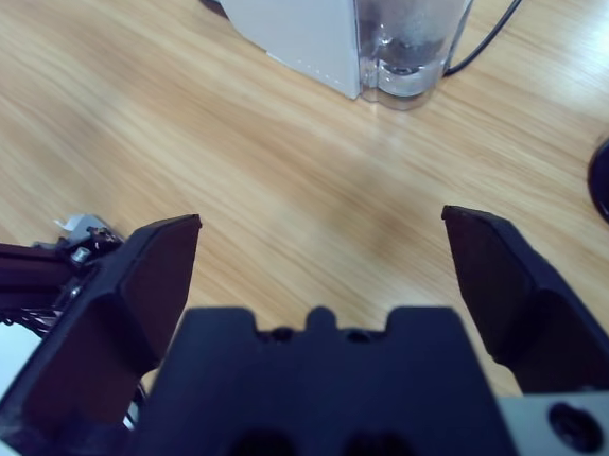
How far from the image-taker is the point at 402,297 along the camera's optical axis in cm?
29.4

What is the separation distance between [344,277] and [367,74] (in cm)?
19.6

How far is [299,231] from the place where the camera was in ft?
1.07

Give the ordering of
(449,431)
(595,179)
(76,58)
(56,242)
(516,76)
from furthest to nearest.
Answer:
1. (76,58)
2. (56,242)
3. (516,76)
4. (595,179)
5. (449,431)

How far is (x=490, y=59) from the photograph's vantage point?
31.9cm

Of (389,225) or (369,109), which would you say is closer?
(389,225)

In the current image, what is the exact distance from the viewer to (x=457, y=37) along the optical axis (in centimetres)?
27.6

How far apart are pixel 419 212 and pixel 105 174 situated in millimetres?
367

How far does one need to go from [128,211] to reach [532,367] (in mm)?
400

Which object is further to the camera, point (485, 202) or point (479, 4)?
point (479, 4)

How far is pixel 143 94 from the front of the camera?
40.2 cm

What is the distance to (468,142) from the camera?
0.31 m

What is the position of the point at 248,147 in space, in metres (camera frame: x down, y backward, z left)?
(-0.090, -0.358, 0.062)

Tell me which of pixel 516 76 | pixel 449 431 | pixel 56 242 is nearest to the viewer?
pixel 449 431

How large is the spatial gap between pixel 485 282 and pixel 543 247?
0.24 m

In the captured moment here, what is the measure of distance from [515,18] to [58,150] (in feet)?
1.83

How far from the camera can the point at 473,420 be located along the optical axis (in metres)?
0.04

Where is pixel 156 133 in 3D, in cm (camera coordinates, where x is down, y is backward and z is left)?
(-11.4, -38.8, 17.7)

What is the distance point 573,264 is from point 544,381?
0.27 metres

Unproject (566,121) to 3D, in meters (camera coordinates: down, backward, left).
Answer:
(-0.104, -0.292, -0.253)

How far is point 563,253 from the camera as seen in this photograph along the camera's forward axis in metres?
0.27

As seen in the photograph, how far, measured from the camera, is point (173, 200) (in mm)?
365

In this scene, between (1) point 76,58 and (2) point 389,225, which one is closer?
(2) point 389,225
